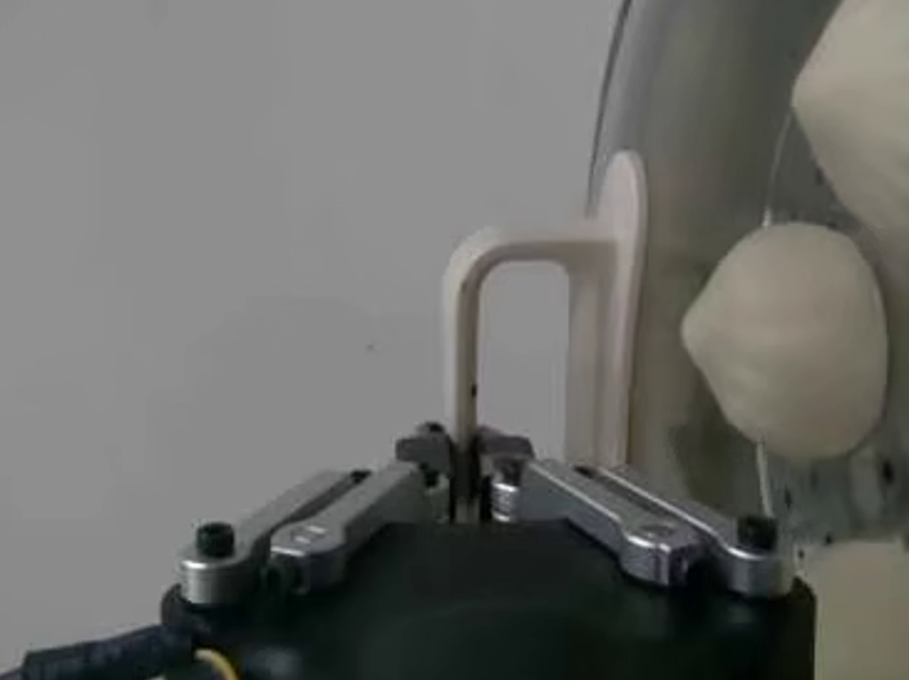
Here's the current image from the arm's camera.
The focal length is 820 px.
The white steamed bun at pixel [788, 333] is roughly 2.3 inches across.
